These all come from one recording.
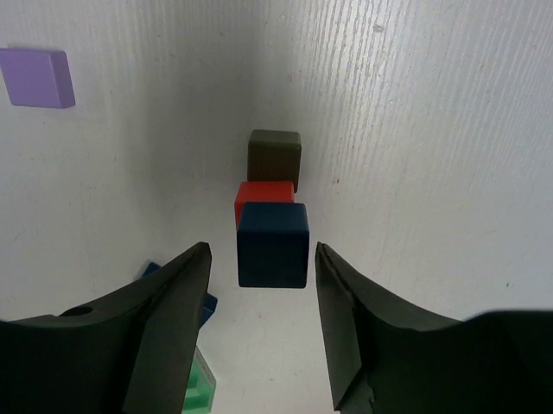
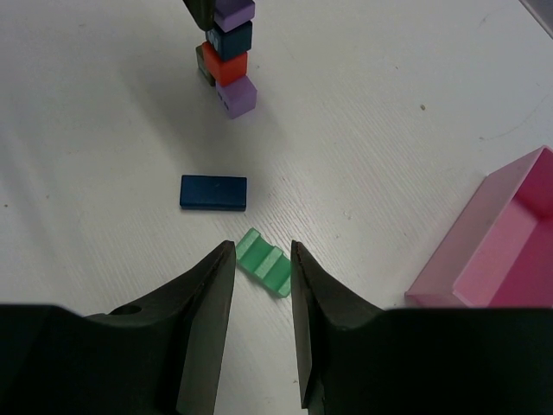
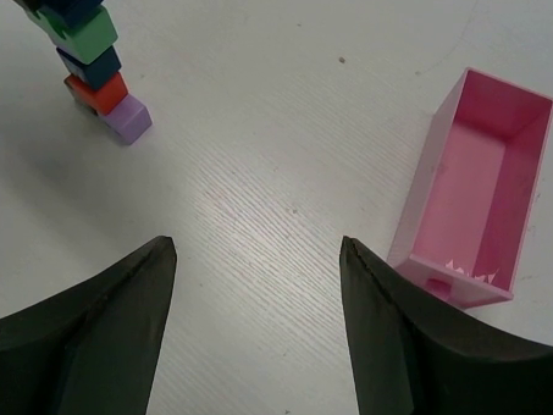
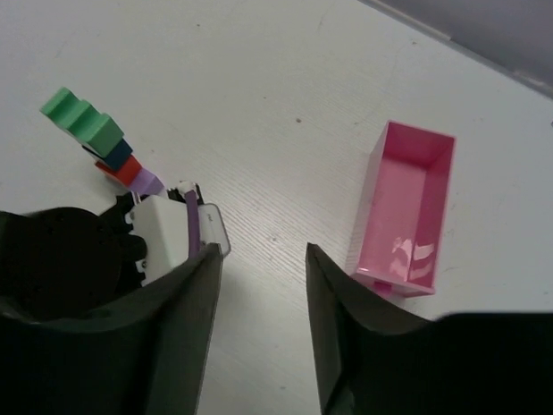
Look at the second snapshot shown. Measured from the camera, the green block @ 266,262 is 28.4 centimetres away.
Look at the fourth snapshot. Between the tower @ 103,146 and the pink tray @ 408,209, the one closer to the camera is the tower.
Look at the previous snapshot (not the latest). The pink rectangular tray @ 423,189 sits 36.1 centimetres from the camera.
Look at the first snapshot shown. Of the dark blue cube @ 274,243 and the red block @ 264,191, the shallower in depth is the dark blue cube.
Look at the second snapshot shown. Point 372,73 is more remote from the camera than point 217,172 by 5.1 centimetres.
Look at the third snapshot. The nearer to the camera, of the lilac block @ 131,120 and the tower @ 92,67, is the tower.
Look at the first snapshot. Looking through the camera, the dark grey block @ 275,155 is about 18.4 centimetres away.
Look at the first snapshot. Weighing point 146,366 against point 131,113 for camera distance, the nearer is point 146,366.
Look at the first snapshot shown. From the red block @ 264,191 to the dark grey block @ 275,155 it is 2.2 centimetres.
